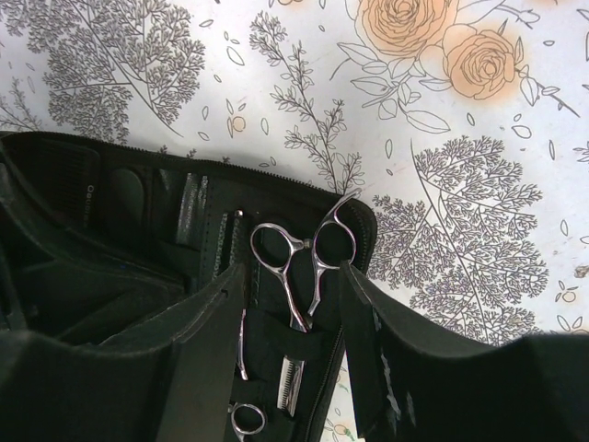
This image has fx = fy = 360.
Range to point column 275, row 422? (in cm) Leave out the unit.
22.8

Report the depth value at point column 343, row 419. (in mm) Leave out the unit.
229

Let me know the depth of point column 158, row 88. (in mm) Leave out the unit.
191

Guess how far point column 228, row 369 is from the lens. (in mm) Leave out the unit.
115

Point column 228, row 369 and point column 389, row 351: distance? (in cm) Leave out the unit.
6.3

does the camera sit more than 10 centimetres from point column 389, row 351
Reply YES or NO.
NO

